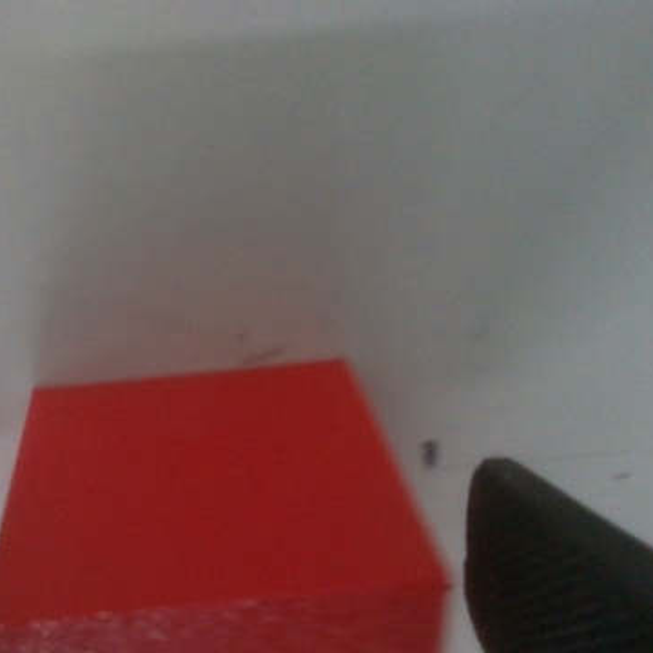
> From this vantage point, how far off is the red cube, in inches? Roughly is fine.
~4 inches
